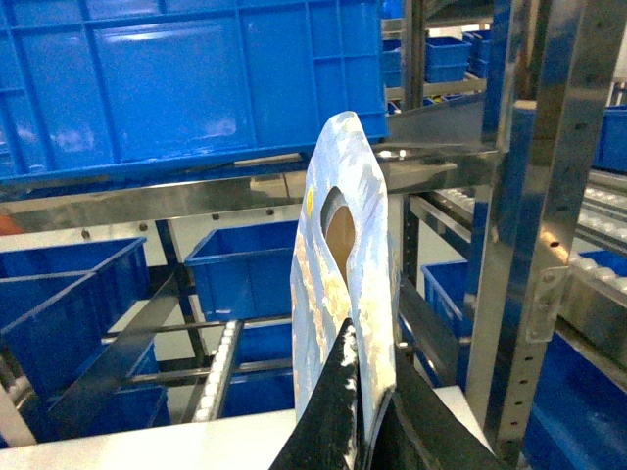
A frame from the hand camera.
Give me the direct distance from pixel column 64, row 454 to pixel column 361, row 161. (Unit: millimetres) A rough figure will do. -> 633
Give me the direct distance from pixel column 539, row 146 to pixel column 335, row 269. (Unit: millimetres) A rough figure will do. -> 437
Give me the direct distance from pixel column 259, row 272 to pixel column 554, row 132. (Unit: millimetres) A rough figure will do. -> 679
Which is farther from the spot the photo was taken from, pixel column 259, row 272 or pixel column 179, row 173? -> pixel column 259, row 272
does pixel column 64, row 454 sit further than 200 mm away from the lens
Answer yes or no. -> yes
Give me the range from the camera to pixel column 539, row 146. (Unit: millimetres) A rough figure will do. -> 456
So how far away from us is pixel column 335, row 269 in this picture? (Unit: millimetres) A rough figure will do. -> 115
